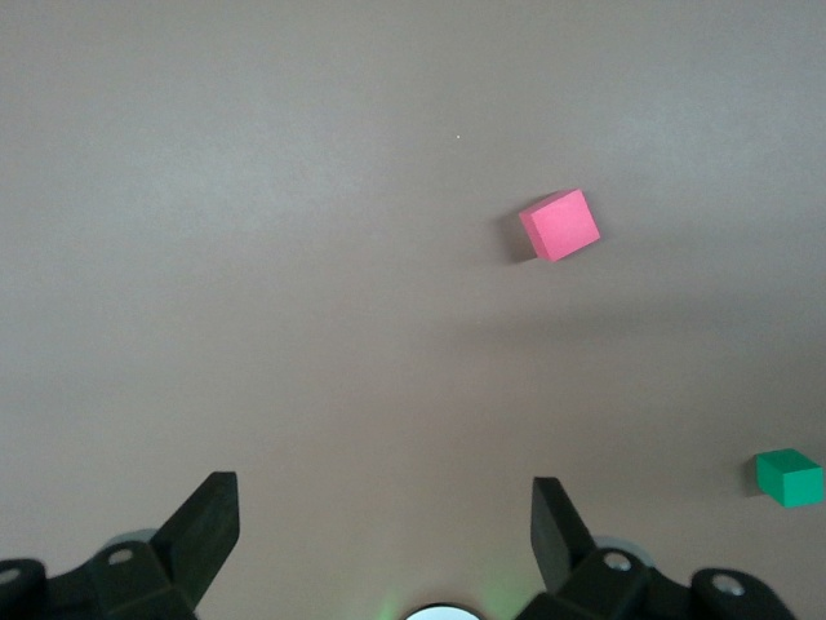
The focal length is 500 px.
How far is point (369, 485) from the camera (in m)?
0.673
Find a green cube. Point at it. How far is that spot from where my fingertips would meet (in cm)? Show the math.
Where the fingertips would meet: pixel (385, 504), depth ≈ 16.4 cm
Green cube: pixel (790, 477), depth ≈ 62.0 cm
Ahead = object depth - fingertip depth = 62.0 - 16.4 = 45.6 cm
Right of the fingertips ≈ 47.7 cm
Down from the fingertips ≈ 14.0 cm
Total distance = √(ahead² + right² + down²) = √(45.6² + 47.7² + 14.0²) = 67.5 cm
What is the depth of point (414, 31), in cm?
55.2
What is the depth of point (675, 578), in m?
0.708
